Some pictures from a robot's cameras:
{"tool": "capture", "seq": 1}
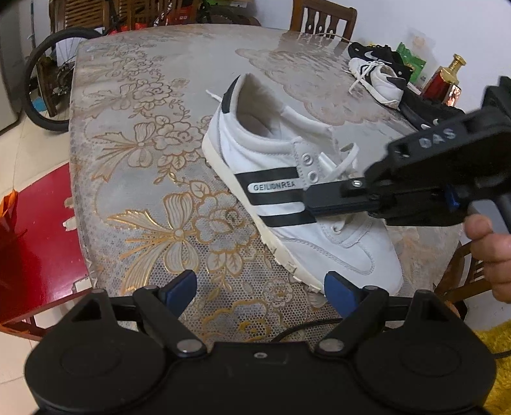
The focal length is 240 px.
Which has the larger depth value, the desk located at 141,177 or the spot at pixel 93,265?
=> The desk located at 141,177
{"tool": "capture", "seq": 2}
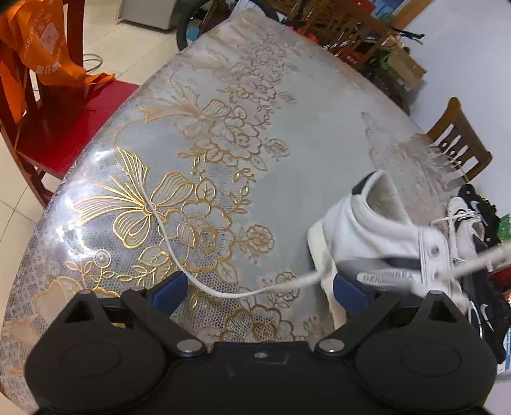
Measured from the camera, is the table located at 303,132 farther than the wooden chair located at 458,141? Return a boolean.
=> False
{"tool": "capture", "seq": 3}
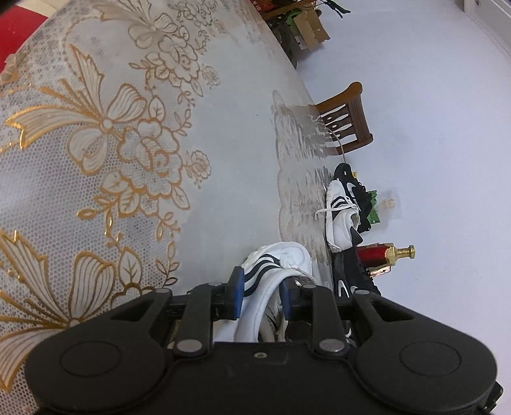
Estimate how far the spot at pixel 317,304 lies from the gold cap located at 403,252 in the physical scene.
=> 77.2 cm
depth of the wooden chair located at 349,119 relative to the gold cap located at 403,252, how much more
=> 28.7 cm
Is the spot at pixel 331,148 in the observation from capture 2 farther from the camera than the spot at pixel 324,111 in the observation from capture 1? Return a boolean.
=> False
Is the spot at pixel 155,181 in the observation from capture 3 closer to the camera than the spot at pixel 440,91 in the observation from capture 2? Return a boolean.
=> True
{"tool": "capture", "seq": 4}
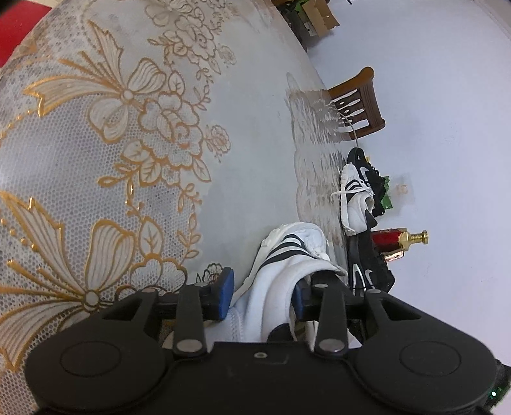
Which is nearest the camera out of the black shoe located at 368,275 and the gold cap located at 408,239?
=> The black shoe
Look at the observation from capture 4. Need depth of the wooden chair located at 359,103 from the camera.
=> 92.0 cm
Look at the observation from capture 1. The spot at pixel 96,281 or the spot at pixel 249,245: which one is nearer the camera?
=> The spot at pixel 96,281
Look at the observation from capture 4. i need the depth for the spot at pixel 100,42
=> 9.9 cm
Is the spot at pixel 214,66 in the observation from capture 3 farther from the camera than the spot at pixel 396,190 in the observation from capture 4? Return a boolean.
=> False
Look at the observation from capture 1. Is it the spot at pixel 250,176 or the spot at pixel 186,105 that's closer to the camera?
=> The spot at pixel 250,176
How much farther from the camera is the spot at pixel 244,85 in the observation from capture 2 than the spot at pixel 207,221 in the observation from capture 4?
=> 12.2 cm
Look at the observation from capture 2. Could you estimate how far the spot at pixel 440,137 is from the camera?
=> 71.6 cm
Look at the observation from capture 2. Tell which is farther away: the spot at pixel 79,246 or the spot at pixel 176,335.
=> The spot at pixel 79,246
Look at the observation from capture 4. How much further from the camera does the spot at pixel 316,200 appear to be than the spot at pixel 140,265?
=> 28.6 cm
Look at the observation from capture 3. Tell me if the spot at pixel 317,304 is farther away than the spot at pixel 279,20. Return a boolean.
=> False
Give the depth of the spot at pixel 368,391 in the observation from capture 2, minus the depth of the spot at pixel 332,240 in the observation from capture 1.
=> -12.0 cm
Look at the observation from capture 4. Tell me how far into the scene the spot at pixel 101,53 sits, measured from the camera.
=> 10.1 cm
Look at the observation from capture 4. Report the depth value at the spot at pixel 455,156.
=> 94.2 cm
